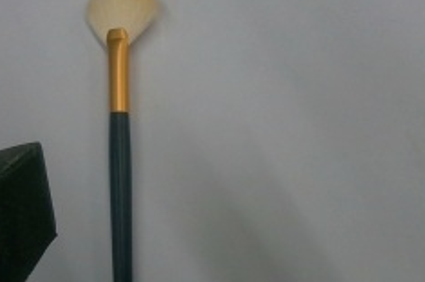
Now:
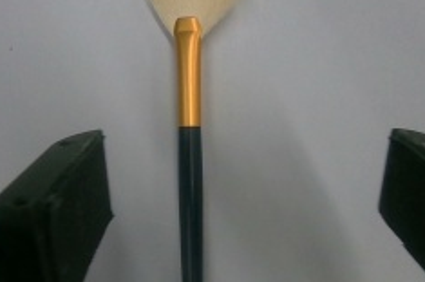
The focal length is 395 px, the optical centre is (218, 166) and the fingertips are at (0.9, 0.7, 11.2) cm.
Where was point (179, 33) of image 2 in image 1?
[111, 42]
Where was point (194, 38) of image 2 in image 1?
[122, 45]
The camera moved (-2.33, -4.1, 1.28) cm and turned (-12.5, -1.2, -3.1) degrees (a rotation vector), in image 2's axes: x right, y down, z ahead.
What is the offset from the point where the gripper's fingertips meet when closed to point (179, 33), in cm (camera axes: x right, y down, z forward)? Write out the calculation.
Match in image 1: (111, 42)
Lens distortion: small
Corrected for the turn = (111, 42) rotated by (12.5, 1.2, 3.1) degrees = (119, -67)
Disparity in y = -67 - 33 = -100 px
Pixels from centre = -67 - 166 = -233 px
Depth = (focal length * move down - pixels from centre * move ahead) / disparity = (395 * (-4.1) - (-233) * 1.28) / (-100) = (-1619.5 - (-298.24)) / (-100) = -1321.26 / (-100) = 13.2 cm
Right of the camera = (x - centre x) * depth / focal length = (179 - 218) * 13.2 / 395 = -1.3 cm
Down from the camera = (y - centre y) * depth / focal length = (33 - 166) * 13.2 / 395 = -4.4 cm
Offset = (right, down, depth) - fingertips = (-1.3, -4.4, 13.2) - (0.9, 0.7, 11.2) = (-2.2, -5.1, 2.0) cm
Would the fingertips close on that exact spot? no
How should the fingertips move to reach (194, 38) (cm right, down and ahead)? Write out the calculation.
Match in image 1: (122, 45)
Lens distortion: small
Corrected for the turn = (122, 45) rotated by (12.5, 1.2, 3.1) degrees = (131, -62)
Disparity in y = -62 - 38 = -100 px
Pixels from centre = -62 - 166 = -228 px
Depth = (focal length * move down - pixels from centre * move ahead) / disparity = (395 * (-4.1) - (-228) * 1.28) / (-100) = (-1619.5 - (-291.84)) / (-100) = -1327.66 / (-100) = 13.3 cm
Right of the camera = (x - centre x) * depth / focal length = (194 - 218) * 13.3 / 395 = -0.8 cm
Down from the camera = (y - centre y) * depth / focal length = (38 - 166) * 13.3 / 395 = -4.3 cm
Offset = (right, down, depth) - fingertips = (-0.8, -4.3, 13.3) - (0.9, 0.7, 11.2) = (-1.7, -5.0, 2.1) cm
Would the fingertips close on that exact spot? no
